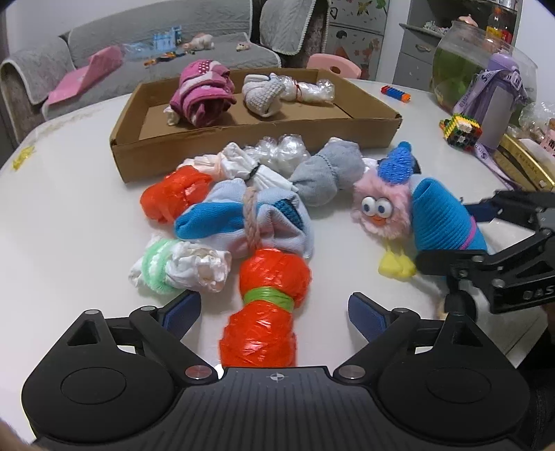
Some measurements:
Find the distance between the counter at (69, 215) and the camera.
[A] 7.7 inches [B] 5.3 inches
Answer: [A] 7.7 inches
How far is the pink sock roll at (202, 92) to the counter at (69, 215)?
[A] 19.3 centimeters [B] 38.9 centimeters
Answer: [A] 19.3 centimeters
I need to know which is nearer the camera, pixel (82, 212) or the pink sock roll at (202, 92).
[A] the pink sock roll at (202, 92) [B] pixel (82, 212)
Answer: [B] pixel (82, 212)
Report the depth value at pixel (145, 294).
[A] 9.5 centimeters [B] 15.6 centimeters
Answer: [B] 15.6 centimeters
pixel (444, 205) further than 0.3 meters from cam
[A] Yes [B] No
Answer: [B] No
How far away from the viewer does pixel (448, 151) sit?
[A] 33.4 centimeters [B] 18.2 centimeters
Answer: [A] 33.4 centimeters
